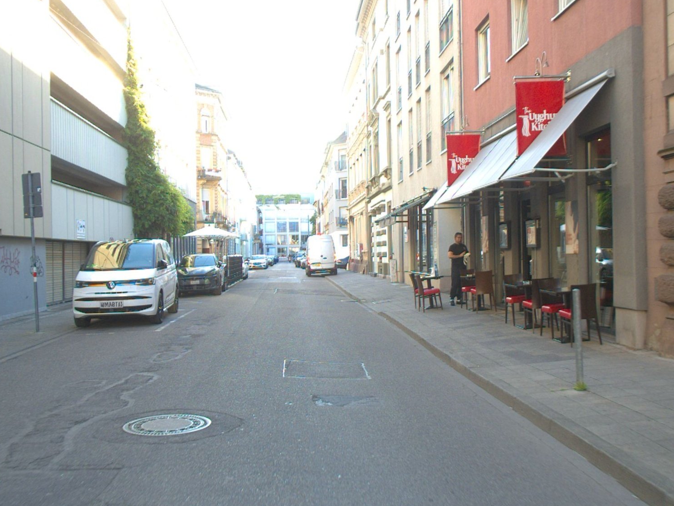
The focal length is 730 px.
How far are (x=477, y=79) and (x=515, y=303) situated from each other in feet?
23.1

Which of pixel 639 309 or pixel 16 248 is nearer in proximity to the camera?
pixel 639 309

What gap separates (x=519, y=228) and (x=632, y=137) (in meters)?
5.55

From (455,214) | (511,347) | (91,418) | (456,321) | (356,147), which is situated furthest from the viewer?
(356,147)

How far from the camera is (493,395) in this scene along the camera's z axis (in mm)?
8204

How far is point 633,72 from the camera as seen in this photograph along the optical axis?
1001 centimetres

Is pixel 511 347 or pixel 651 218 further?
pixel 511 347

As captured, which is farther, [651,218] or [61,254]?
[61,254]

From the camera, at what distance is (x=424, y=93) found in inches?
997

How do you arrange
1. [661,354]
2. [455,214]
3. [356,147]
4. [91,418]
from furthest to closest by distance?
[356,147] → [455,214] → [661,354] → [91,418]

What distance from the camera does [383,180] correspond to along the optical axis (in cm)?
3657

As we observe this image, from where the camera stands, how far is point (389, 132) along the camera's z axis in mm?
35454

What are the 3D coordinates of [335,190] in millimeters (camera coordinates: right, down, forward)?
(-171, -5969, 72769)

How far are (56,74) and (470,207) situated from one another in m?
13.1

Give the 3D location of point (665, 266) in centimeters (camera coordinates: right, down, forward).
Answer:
(426, 16, 963)

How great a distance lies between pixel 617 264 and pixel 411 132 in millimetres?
18613

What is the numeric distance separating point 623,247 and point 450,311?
6691 mm

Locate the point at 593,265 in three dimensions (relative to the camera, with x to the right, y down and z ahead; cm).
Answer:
(409, 19, 1184)

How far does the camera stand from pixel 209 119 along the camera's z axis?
235 ft

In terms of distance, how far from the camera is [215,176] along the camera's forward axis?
2782 inches

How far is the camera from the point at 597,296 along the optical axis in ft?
39.3

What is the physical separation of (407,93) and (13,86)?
15.6 meters

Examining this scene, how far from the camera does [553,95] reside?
1218 centimetres
